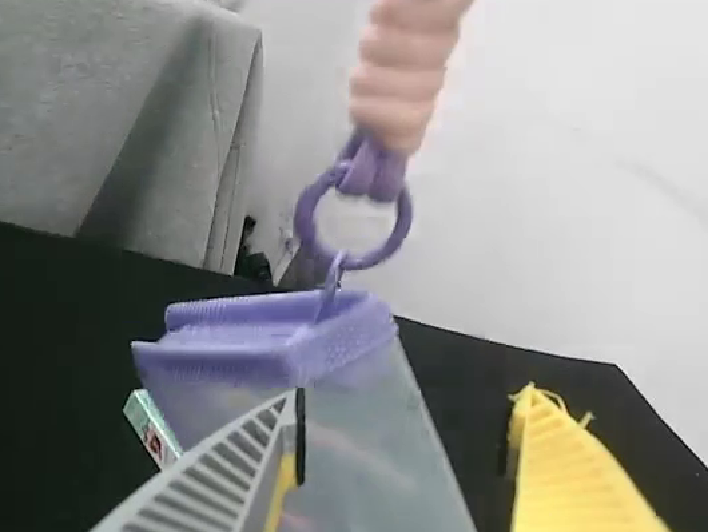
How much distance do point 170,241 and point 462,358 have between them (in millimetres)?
307

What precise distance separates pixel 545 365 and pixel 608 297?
20.1 cm

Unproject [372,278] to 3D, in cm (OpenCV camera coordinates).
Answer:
(3.7, 2.6, 124.9)

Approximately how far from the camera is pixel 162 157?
559 millimetres

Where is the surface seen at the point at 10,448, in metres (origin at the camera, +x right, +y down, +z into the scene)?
(-0.164, 0.087, 0.290)

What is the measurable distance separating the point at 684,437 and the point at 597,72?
0.53 metres

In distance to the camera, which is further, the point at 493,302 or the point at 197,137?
the point at 493,302

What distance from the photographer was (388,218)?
1268 millimetres

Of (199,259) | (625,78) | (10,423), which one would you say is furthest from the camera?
(625,78)

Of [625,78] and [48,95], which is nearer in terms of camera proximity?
[48,95]

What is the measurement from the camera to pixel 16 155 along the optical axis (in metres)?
0.44

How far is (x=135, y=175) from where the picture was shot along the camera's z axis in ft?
1.82

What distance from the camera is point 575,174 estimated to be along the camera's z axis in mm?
896

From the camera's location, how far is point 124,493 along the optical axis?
0.30 meters

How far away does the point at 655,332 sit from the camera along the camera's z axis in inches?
29.20

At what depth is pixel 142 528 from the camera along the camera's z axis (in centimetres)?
8.1

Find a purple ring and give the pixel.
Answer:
(354, 213)

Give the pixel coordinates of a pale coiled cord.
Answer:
(410, 32)

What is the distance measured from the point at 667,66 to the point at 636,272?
0.28 m
